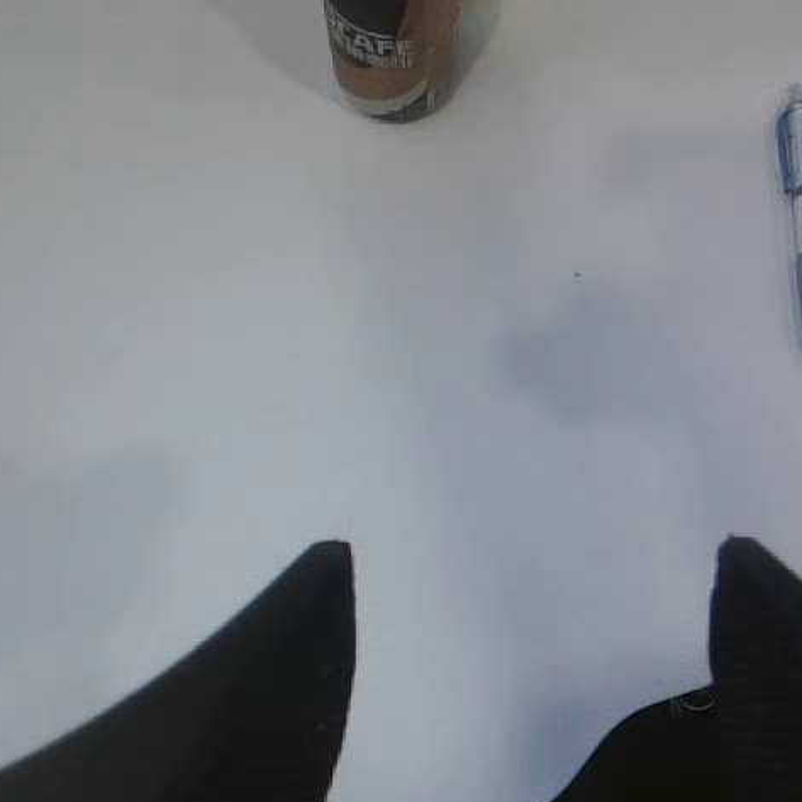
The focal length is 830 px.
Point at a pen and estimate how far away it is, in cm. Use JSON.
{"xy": [794, 126], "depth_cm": 42.2}
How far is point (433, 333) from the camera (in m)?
0.383
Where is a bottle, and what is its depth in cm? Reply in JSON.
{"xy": [394, 46], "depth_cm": 34.7}
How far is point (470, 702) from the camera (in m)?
0.346
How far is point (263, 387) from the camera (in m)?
0.368
